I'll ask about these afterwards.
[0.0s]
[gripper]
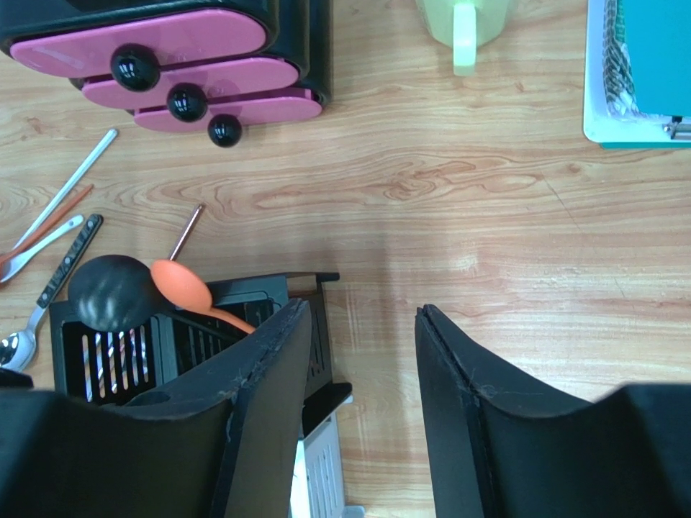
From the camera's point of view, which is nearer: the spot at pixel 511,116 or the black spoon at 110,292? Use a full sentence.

Of the spot at pixel 511,116 and the black spoon at 110,292, the camera is closer to the black spoon at 110,292.

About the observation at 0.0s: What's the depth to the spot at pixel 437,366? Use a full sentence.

The photo places the spot at pixel 437,366 at a depth of 9.7 centimetres.

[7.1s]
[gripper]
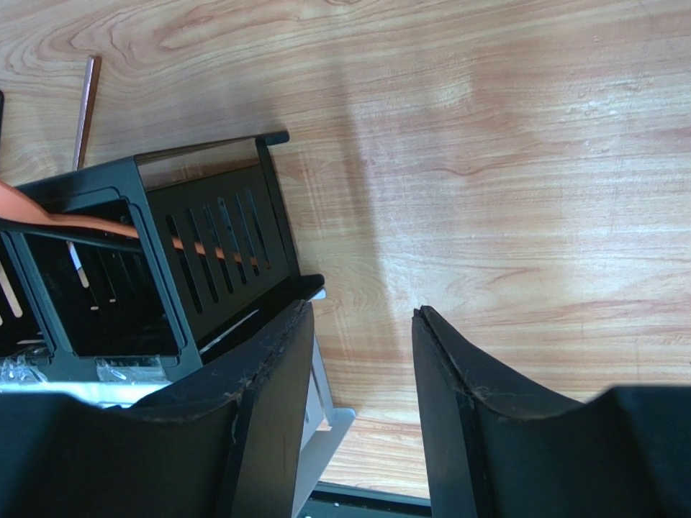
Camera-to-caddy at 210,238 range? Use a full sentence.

The estimated depth of the caddy at 210,238 from the camera is 24.4 centimetres.

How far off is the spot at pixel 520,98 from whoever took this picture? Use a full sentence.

From the look of it, the spot at pixel 520,98 is 24.7 centimetres from the camera.

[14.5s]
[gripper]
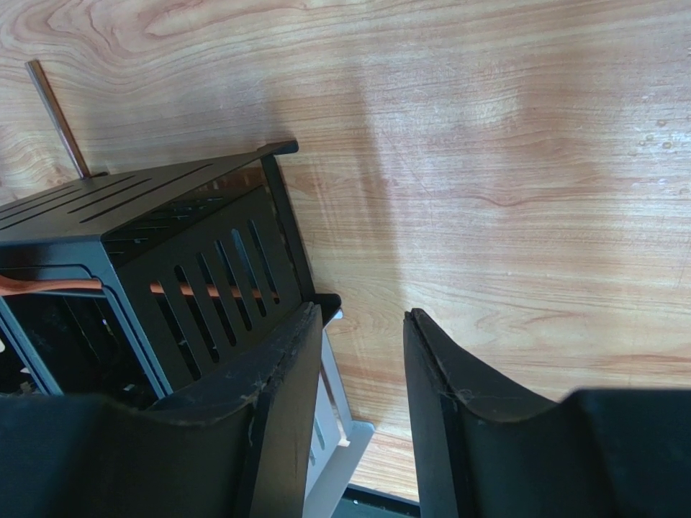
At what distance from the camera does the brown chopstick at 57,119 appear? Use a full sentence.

The depth of the brown chopstick at 57,119 is 33.5 centimetres.

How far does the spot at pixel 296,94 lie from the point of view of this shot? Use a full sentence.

Along the camera's viewing axis, the spot at pixel 296,94 is 24.8 centimetres out.

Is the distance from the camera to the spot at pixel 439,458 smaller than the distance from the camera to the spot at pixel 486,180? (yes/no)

Yes.

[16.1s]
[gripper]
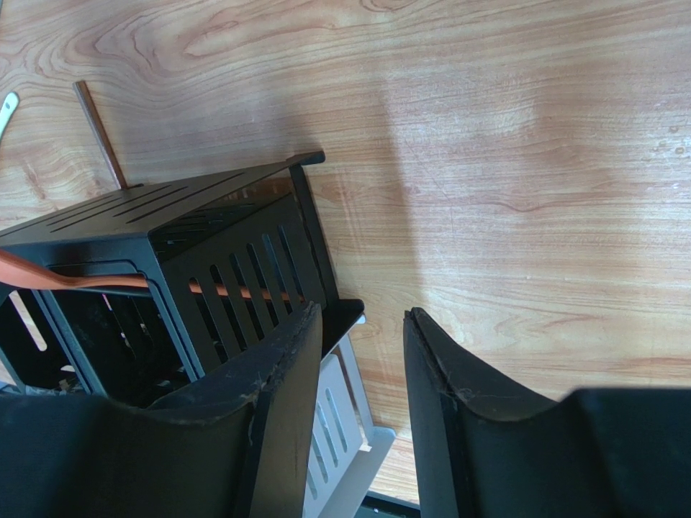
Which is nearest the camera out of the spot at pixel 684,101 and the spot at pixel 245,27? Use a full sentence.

In the depth comparison of the spot at pixel 684,101 and the spot at pixel 245,27, the closer one is the spot at pixel 684,101.

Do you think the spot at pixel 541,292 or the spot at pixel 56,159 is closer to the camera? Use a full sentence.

Between the spot at pixel 541,292 and the spot at pixel 56,159, the lens is nearest to the spot at pixel 541,292.

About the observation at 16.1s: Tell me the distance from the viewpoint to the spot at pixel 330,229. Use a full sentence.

The estimated depth of the spot at pixel 330,229 from the camera is 29.8 centimetres.

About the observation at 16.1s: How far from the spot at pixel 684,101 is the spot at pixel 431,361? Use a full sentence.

The real-world distance between the spot at pixel 431,361 and the spot at pixel 684,101 is approximately 17.5 centimetres.

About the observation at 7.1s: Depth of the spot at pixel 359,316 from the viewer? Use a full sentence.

The spot at pixel 359,316 has a depth from the camera of 32.9 centimetres.

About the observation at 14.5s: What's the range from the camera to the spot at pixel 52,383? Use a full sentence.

The spot at pixel 52,383 is at a depth of 22.9 centimetres.

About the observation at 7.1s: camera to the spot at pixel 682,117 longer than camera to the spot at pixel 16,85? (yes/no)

No.

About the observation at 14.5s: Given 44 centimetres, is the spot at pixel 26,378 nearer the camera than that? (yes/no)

Yes.

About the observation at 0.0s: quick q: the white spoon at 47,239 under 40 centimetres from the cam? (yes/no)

No.

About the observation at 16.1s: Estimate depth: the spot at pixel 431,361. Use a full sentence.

The depth of the spot at pixel 431,361 is 9.4 centimetres.

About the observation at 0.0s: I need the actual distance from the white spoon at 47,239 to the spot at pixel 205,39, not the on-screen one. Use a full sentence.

The vector from the white spoon at 47,239 to the spot at pixel 205,39 has a length of 33.4 centimetres.

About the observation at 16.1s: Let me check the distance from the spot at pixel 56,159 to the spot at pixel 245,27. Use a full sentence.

The spot at pixel 56,159 and the spot at pixel 245,27 are 24.1 centimetres apart.

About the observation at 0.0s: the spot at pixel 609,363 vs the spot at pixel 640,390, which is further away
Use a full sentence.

Between the spot at pixel 609,363 and the spot at pixel 640,390, the object deeper in the scene is the spot at pixel 609,363.

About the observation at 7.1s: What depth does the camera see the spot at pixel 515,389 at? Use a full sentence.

Relative to the camera, the spot at pixel 515,389 sits at a depth of 7.8 centimetres.

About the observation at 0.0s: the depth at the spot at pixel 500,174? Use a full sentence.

The estimated depth of the spot at pixel 500,174 from the camera is 39.4 centimetres.

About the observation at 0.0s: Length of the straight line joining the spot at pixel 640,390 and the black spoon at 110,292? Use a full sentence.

The estimated distance from the black spoon at 110,292 to the spot at pixel 640,390 is 31.2 centimetres.

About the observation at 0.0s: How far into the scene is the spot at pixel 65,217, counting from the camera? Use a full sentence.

In camera coordinates, the spot at pixel 65,217 has a depth of 50.8 centimetres.

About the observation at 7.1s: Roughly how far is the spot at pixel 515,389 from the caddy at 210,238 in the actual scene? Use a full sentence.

The distance of the spot at pixel 515,389 from the caddy at 210,238 is about 19.6 centimetres.

